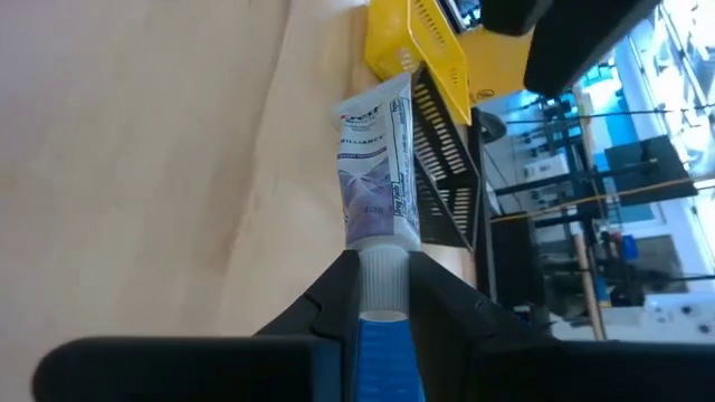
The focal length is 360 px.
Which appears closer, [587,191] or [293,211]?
[293,211]

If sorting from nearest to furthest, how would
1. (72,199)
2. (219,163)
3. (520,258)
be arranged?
(72,199)
(219,163)
(520,258)

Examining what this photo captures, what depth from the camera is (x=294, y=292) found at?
0.221 meters

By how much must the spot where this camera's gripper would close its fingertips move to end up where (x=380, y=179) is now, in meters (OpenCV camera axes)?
(-0.002, -0.026, 0.005)

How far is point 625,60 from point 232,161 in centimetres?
475.6

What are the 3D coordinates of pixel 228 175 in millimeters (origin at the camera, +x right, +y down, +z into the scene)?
(-68, -15, 198)

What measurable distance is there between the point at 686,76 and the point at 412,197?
4532 mm

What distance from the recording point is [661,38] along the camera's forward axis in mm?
3621

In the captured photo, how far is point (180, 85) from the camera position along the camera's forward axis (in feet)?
0.603

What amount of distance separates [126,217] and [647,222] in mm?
3703

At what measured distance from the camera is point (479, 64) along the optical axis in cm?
48.8

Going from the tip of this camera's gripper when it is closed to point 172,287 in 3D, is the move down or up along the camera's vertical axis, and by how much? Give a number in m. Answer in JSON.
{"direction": "down", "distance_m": 0.019}

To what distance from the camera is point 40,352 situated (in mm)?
121

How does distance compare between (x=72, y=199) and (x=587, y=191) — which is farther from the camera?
(x=587, y=191)

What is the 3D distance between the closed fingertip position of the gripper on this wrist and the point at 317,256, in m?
0.141

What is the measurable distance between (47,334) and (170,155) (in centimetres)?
8.5

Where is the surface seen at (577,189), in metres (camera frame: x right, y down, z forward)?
(1.790, -0.114, 2.886)

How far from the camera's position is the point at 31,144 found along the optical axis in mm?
130

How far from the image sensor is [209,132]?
0.193 meters

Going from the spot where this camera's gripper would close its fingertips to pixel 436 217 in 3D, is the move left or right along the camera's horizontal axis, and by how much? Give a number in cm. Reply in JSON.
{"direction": "right", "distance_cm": 6.4}

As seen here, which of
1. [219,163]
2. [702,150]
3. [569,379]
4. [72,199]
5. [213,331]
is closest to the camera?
[569,379]

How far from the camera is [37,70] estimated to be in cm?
13.5

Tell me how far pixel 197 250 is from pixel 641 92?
450.1cm

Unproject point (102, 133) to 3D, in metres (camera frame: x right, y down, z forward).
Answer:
(-0.105, -0.029, 0.149)

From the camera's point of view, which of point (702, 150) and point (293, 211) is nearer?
point (293, 211)

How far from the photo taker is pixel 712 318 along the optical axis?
256.6cm

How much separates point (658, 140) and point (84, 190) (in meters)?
3.446
